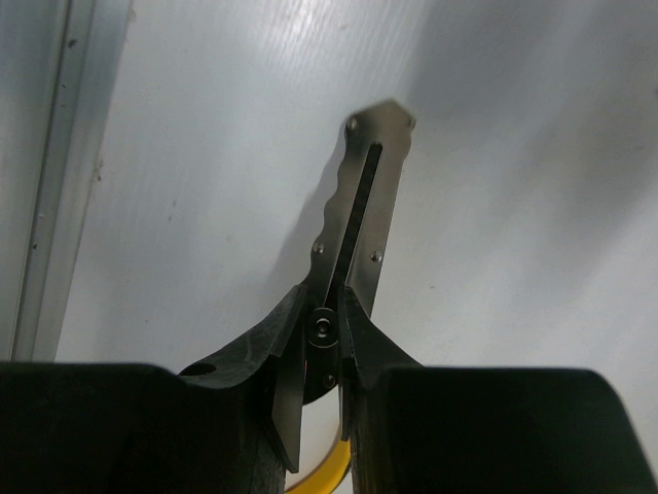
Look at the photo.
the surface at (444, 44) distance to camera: 18cm
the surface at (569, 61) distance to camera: 19cm
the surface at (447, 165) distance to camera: 20cm
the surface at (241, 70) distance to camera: 16cm
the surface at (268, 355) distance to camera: 8cm
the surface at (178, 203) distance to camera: 18cm
